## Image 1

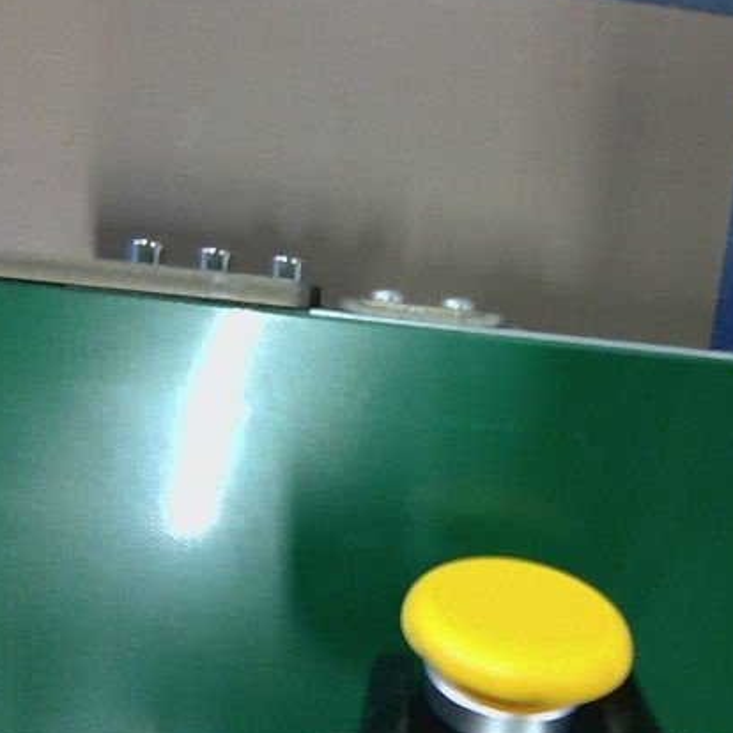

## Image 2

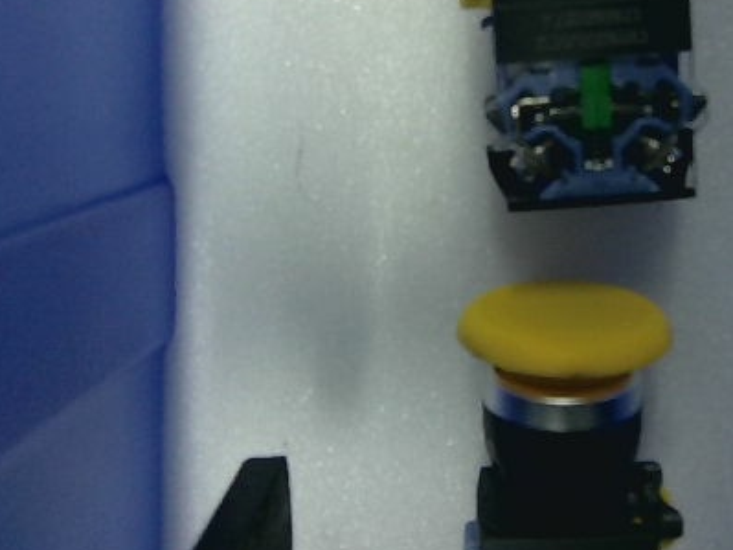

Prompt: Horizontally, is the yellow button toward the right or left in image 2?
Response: right

